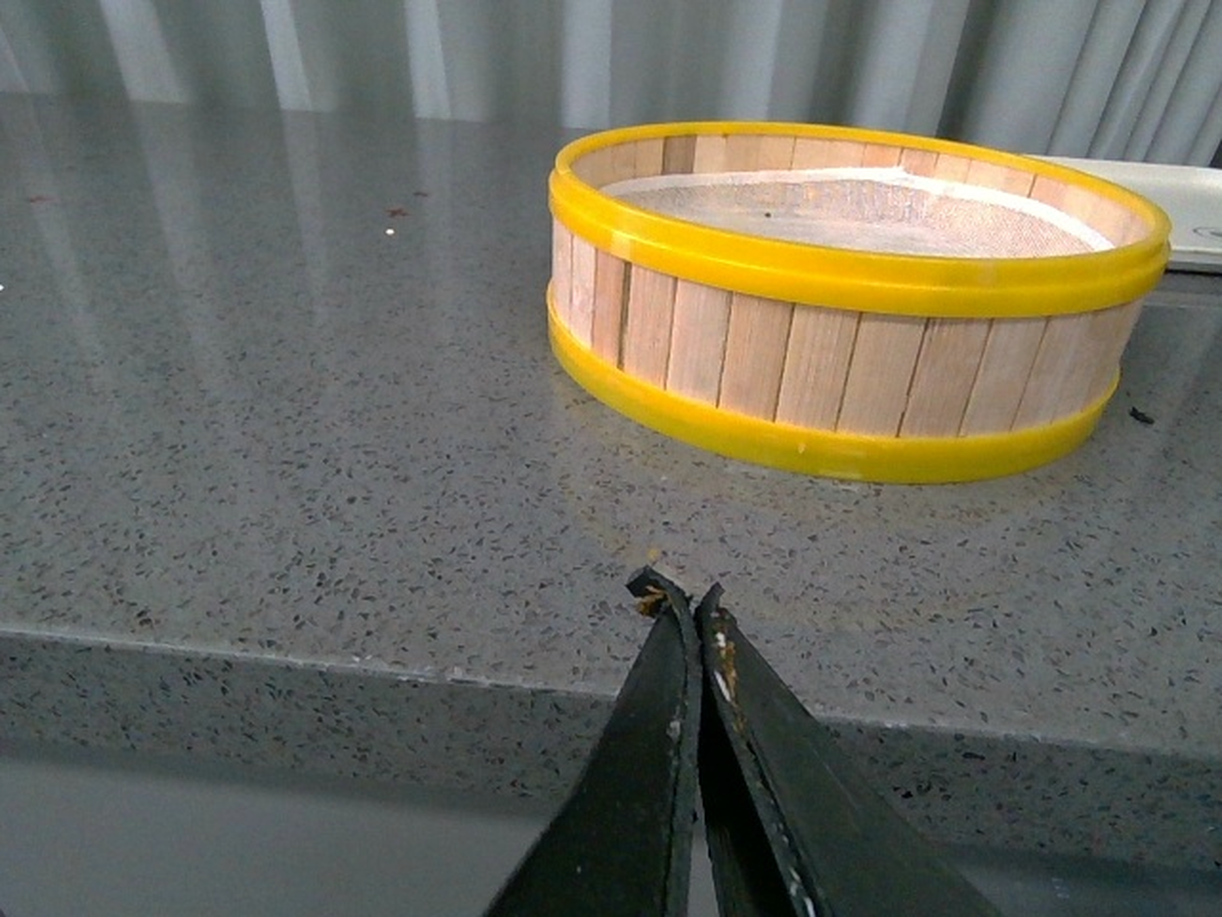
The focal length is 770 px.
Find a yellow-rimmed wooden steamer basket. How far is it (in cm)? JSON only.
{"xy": [791, 352], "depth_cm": 21.4}
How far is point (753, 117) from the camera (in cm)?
71.8
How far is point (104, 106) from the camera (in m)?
0.74
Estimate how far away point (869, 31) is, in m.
0.69
